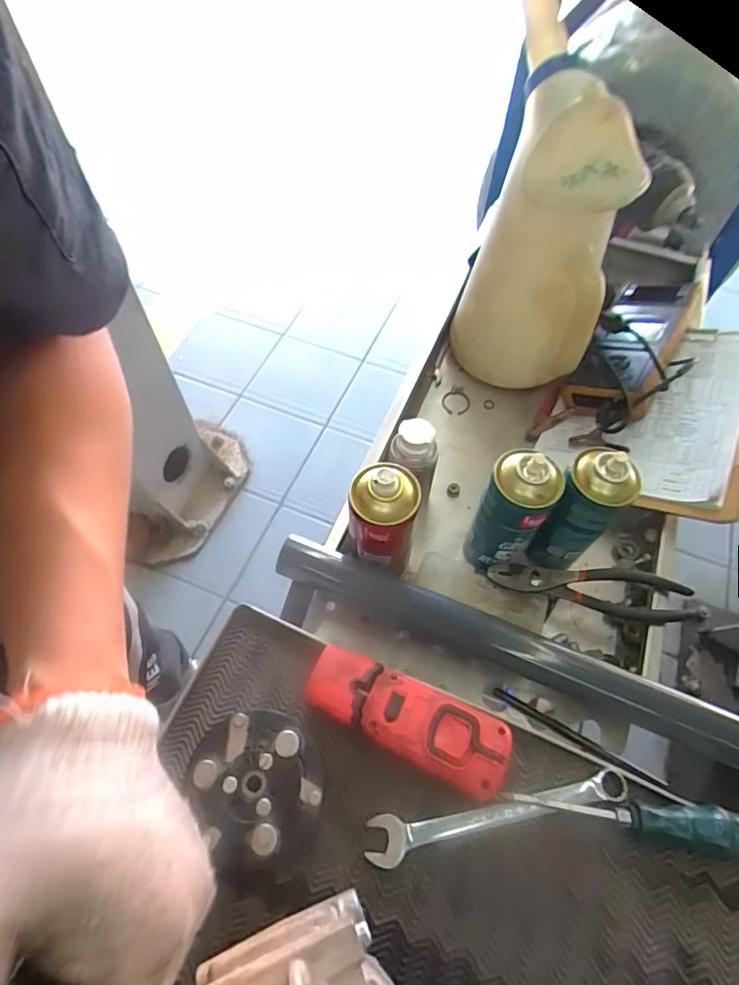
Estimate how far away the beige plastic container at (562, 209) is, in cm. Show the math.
Edges: (598, 78), (492, 387)
Actual size parallel to the image plane ≈ 38.5 cm
Size in pixels = sqrt((598 - 492)^2 + (387 - 78)^2) = 327 px
Focal length ≈ 510 px
Distance = focal length * actual size / size in pixels = 510 * 38.5 / 327 = 60.0 cm
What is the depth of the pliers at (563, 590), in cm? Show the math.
Edges: (486, 570), (707, 613)
Actual size parallel to the image plane ≈ 23.1 cm
Size in pixels = sqrt((707 - 486)^2 + (613 - 570)^2) = 225 px
Distance = focal length * actual size / size in pixels = 510 * 23.1 / 225 = 52.4 cm
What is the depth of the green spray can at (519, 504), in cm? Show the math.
Edges: (545, 455), (471, 566)
Actual size parallel to the image plane ≈ 13.1 cm
Size in pixels = sqrt((545 - 471)^2 + (566 - 455)^2) = 133 px
Distance = focal length * actual size / size in pixels = 510 * 13.1 / 133 = 50.2 cm
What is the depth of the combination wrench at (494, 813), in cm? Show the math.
Edges: (363, 856), (624, 779)
Actual size parallel to the image plane ≈ 20.4 cm
Size in pixels = sqrt((624 - 363)^2 + (856 - 779)^2) = 272 px
Distance = focal length * actual size / size in pixels = 510 * 20.4 / 272 = 38.2 cm
